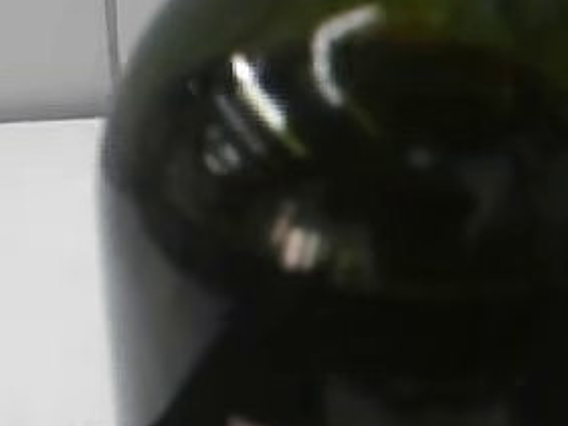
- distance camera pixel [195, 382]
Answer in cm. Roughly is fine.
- 7 centimeters
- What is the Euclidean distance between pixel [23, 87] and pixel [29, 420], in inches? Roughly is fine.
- 7 inches
